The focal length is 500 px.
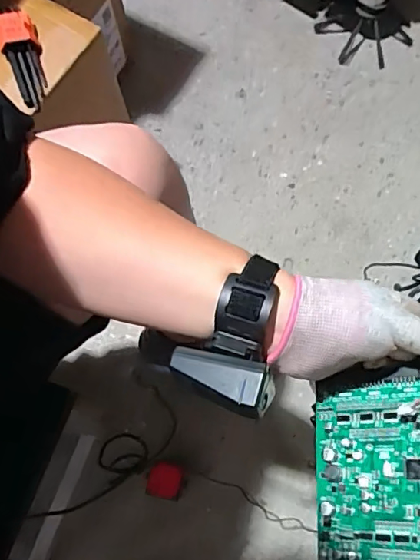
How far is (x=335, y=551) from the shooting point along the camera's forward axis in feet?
1.107

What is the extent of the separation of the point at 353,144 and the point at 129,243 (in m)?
0.835

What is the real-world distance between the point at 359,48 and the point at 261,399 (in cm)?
106.2

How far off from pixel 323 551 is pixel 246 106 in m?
0.952

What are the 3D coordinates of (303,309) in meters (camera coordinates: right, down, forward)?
(0.061, 0.020, 0.323)

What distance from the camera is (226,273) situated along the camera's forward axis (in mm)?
336

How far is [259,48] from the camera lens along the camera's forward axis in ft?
3.768

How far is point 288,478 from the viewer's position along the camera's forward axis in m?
0.842

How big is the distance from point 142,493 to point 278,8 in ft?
3.555

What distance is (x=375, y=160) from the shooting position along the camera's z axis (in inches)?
41.12

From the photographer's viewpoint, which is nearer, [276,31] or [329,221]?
[329,221]

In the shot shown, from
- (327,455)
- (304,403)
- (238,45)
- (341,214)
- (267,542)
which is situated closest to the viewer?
(327,455)

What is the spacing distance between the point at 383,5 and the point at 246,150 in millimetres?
413

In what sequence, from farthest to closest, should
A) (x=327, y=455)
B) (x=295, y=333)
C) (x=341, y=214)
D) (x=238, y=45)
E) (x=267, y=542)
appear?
(x=238, y=45)
(x=341, y=214)
(x=267, y=542)
(x=327, y=455)
(x=295, y=333)

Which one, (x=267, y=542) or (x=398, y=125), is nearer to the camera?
(x=267, y=542)

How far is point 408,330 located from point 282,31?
102.7 centimetres

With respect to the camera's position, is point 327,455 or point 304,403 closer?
point 327,455

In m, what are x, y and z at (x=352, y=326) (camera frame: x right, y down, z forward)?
(0.093, 0.031, 0.321)

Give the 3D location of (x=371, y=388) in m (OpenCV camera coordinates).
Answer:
(0.124, 0.084, 0.373)

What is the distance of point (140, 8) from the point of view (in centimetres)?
121.4

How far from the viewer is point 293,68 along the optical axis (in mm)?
1126

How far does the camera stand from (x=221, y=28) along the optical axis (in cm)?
118.5

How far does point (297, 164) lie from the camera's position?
1048mm
